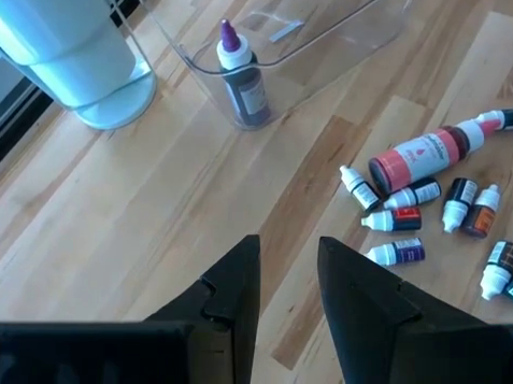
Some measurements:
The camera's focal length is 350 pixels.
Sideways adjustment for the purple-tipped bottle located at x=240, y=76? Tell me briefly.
Approximately 3 centimeters to the left.

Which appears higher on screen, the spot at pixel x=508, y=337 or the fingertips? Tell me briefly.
The fingertips are higher in the photo.

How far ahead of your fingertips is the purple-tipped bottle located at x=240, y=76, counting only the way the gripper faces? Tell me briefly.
The purple-tipped bottle located at x=240, y=76: 23 centimeters.

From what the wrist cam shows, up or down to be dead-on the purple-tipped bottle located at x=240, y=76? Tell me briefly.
Up, in the camera frame.

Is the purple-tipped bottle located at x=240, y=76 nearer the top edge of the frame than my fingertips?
Yes.

